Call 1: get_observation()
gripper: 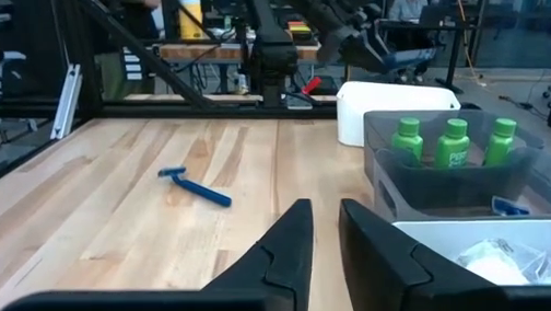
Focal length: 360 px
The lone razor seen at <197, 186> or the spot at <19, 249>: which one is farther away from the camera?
lone razor seen at <197, 186>

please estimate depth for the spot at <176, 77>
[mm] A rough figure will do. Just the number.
722

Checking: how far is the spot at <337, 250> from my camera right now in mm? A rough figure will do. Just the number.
357

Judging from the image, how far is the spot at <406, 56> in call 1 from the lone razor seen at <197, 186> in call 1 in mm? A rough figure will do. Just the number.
379

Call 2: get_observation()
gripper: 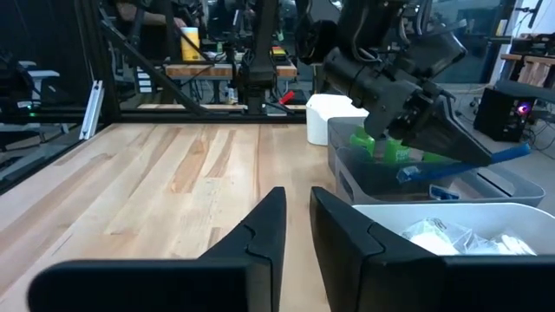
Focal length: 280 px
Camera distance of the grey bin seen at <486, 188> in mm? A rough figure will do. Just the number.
364

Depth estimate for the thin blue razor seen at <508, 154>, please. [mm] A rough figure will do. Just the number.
257

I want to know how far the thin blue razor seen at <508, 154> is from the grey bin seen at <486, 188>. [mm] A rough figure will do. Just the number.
129

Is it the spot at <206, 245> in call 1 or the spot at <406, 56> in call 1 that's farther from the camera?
spot at <406, 56> in call 1

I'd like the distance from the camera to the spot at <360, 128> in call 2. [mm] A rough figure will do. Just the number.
418

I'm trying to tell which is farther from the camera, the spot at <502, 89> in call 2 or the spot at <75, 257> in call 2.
spot at <502, 89> in call 2

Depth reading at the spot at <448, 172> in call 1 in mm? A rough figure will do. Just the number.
392

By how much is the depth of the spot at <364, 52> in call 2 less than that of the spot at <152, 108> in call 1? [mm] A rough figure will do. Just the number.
428

